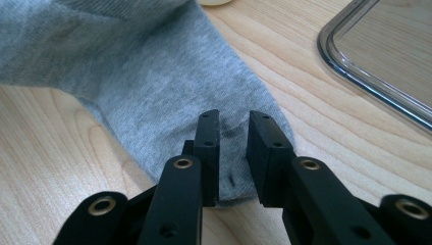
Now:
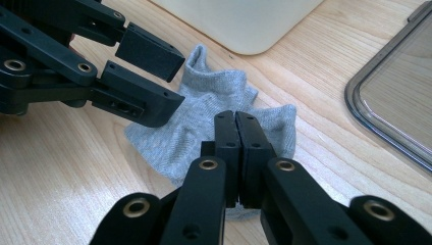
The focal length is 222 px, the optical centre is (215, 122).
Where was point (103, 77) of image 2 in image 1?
moved
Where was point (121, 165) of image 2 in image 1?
[55, 127]
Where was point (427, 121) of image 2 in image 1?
[404, 68]
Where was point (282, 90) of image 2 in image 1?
[249, 41]
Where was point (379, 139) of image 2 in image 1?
[355, 87]
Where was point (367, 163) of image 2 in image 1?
[343, 112]
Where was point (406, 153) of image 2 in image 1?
[383, 100]
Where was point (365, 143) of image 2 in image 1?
[340, 92]
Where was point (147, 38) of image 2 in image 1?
moved
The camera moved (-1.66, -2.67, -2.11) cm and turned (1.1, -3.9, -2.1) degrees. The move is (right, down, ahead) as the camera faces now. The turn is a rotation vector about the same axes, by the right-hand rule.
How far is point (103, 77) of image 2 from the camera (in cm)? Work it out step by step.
Same point in image 1: it moved, so can't triangulate
Depth by eye ≈ 9.8 cm
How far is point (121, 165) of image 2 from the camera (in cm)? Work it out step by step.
Same point in image 1: (55, 127)
Lens distortion: small
With the camera's turn undone = (55, 127) rotated by (-1.1, 3.9, 2.1) degrees = (77, 126)
Shift in x = 77 - 121 = -44 px
Pixels from centre = 77 - 215 = -138 px
Depth = (focal length * move right - pixels from centre * move ahead) / shift = (222 * (-1.66) - (-138) * (-2.11)) / (-44) = (-368.52 - 291.18) / (-44) = -659.7 / (-44) = 15.0 cm
